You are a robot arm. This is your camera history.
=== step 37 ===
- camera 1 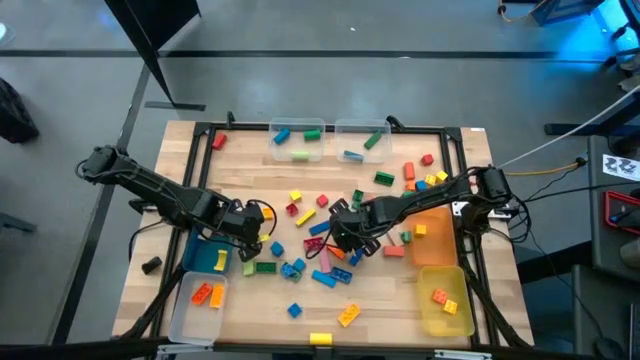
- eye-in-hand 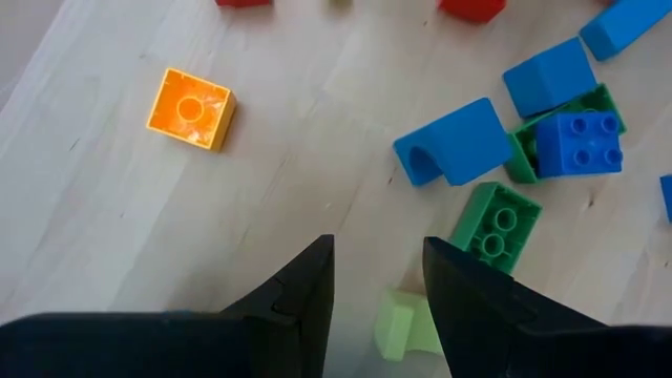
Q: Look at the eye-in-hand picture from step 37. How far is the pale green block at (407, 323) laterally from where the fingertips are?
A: Maybe 25 mm right.
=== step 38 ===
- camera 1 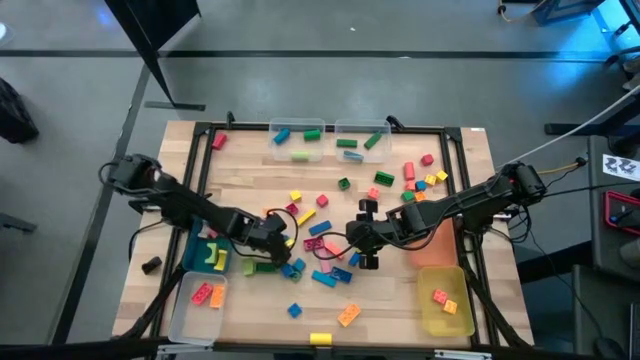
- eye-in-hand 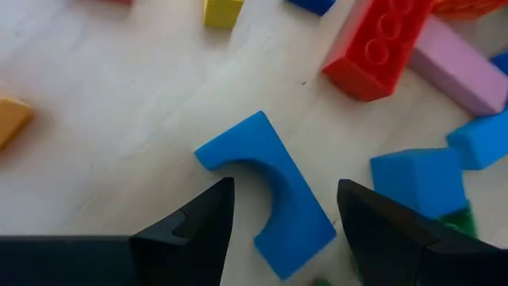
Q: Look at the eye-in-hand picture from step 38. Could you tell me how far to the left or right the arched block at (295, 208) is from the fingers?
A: It's 7 mm right.
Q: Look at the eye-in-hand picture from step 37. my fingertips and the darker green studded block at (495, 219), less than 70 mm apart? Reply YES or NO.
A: NO
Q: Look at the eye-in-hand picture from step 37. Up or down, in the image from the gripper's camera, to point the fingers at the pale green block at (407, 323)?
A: Down.
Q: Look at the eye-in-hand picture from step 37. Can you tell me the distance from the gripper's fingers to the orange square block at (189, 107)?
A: Roughly 120 mm.
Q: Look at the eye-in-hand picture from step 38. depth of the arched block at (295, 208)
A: Around 109 mm.
